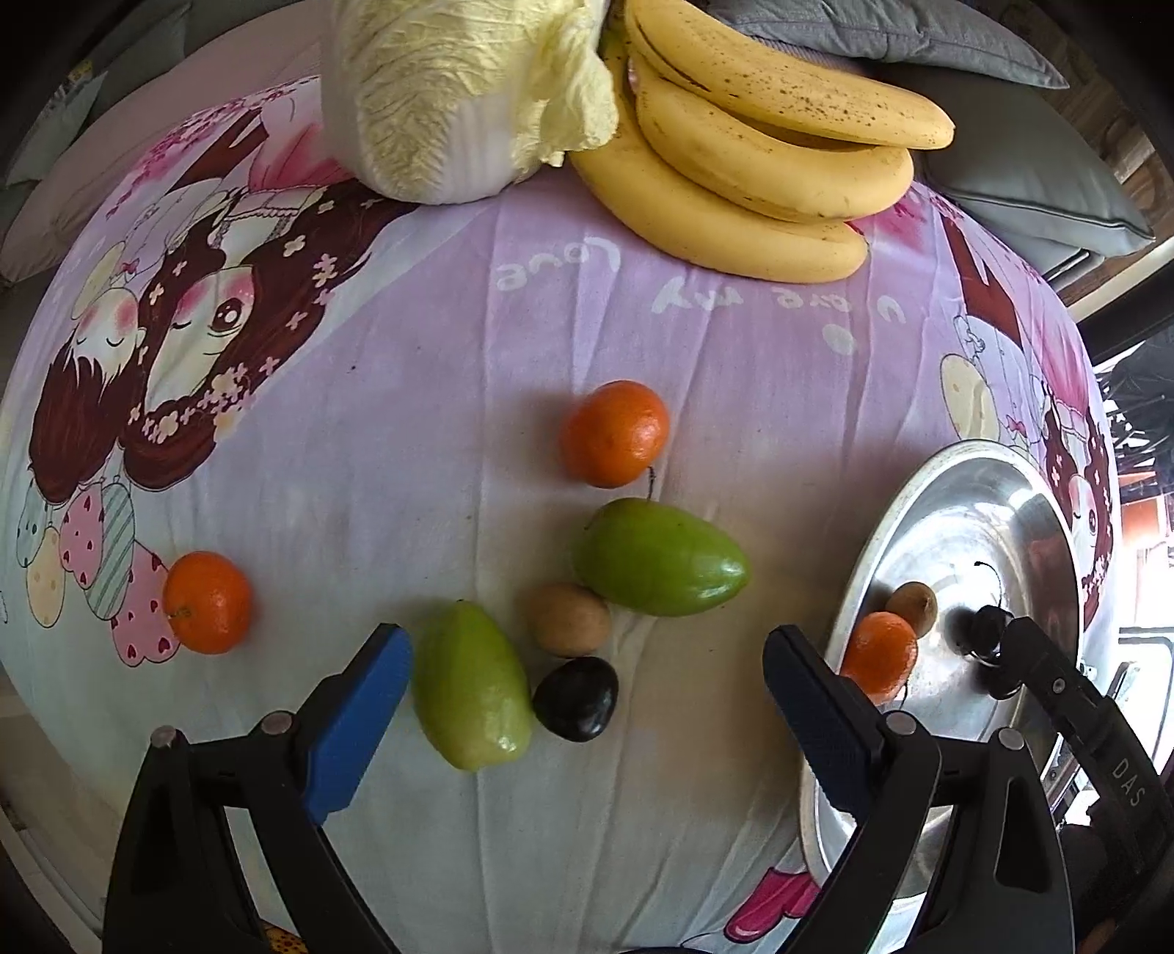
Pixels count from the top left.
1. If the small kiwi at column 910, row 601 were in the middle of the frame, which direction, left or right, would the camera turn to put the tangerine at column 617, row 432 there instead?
Left
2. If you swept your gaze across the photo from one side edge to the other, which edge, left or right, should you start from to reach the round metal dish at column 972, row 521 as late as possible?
Left
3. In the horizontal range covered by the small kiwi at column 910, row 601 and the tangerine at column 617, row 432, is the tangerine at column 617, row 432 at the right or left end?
Left
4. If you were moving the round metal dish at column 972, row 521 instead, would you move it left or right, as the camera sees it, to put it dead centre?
Left
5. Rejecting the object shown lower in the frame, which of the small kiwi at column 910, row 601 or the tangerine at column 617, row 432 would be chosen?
The tangerine
